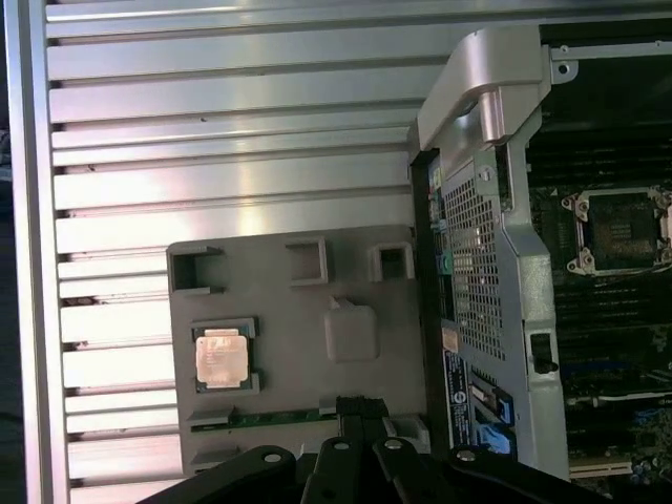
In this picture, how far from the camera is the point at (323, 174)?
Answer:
37.9 cm
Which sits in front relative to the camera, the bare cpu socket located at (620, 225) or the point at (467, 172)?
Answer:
The point at (467, 172)
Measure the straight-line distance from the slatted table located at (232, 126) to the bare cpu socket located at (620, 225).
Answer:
35.8 cm
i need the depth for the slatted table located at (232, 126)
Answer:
37.9 cm
